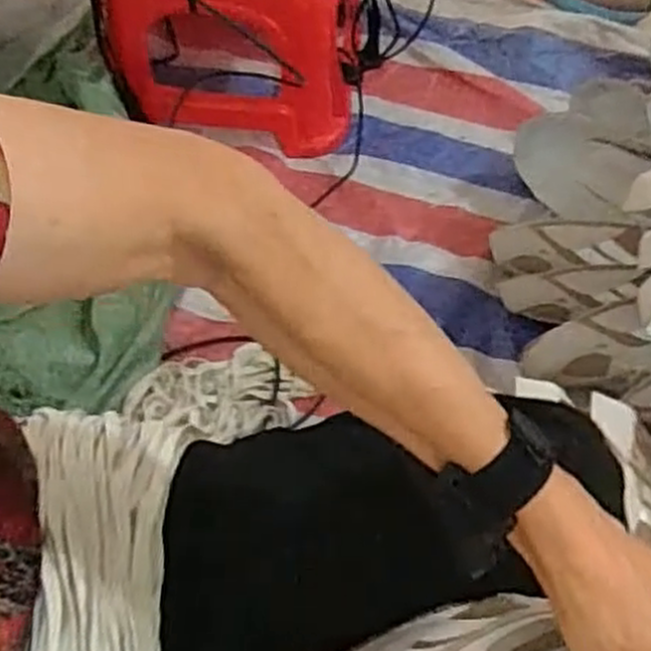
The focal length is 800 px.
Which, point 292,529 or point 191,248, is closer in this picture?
point 191,248

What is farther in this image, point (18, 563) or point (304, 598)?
point (304, 598)

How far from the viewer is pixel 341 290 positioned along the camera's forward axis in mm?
317

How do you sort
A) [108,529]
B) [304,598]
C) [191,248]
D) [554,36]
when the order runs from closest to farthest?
1. [191,248]
2. [108,529]
3. [304,598]
4. [554,36]

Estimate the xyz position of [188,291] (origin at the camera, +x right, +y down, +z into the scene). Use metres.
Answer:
(-0.143, -0.039, 0.860)

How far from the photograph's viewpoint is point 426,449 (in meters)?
0.342

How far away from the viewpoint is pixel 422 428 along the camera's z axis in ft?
1.082

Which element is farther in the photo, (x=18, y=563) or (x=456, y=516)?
(x=456, y=516)

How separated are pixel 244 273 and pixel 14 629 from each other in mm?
169

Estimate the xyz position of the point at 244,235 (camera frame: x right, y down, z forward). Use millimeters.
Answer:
(-30, -35, 303)

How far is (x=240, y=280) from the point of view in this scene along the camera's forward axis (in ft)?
1.035

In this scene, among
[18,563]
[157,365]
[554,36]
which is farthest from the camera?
[554,36]

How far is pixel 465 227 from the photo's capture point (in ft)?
3.090

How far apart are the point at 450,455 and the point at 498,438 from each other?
0.067 feet

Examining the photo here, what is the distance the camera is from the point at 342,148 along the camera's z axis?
3.175 feet

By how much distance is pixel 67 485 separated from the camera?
43.2 cm

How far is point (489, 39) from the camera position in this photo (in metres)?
1.037

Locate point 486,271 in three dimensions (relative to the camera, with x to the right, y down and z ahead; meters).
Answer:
(0.181, -0.061, 0.884)

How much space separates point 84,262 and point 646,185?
1.827ft

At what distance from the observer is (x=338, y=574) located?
47.6 centimetres

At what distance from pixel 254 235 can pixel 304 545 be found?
23.4cm

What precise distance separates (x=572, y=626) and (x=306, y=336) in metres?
0.157

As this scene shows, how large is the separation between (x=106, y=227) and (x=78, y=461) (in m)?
0.213
